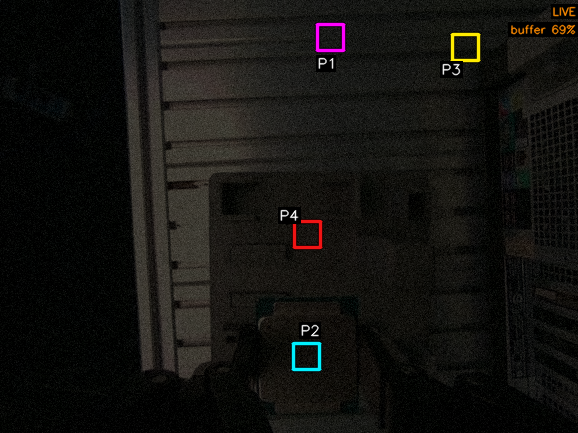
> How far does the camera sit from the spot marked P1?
13.9 in
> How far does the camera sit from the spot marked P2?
5.9 in
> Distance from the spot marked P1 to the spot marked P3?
5.4 in
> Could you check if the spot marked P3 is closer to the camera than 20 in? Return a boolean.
true
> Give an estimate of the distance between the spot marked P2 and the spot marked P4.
8.1 in
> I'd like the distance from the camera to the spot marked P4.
13.8 in
